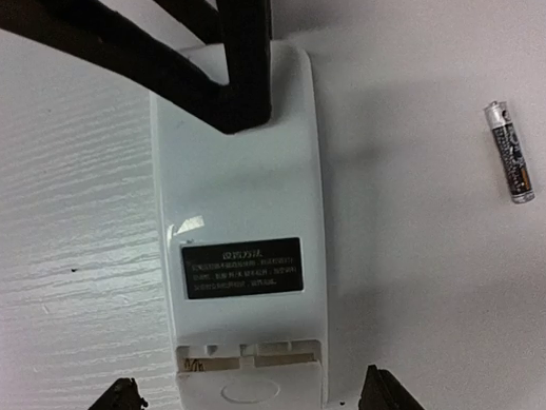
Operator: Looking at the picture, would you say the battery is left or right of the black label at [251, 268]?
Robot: right
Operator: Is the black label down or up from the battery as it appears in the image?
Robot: down
